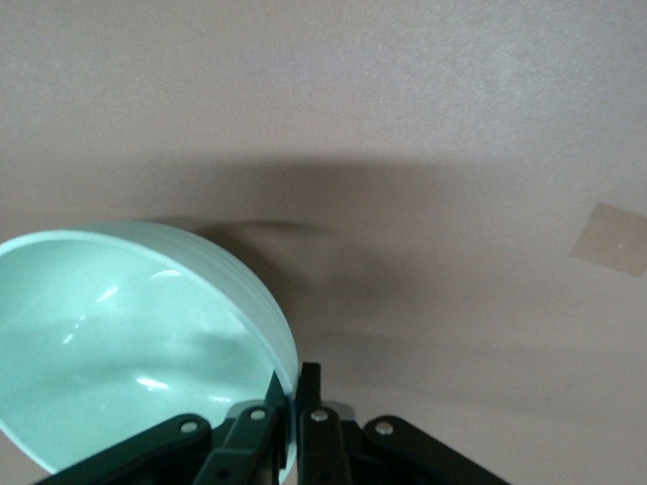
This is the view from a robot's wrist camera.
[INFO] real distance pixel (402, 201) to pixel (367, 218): 0.7 in.
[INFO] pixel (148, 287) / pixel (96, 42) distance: 4.3 in.
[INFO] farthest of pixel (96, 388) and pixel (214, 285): Pixel (96, 388).
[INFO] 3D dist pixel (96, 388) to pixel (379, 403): 5.3 in.
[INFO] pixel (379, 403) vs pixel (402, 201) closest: Pixel (402, 201).
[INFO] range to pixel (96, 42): 6.6 in.
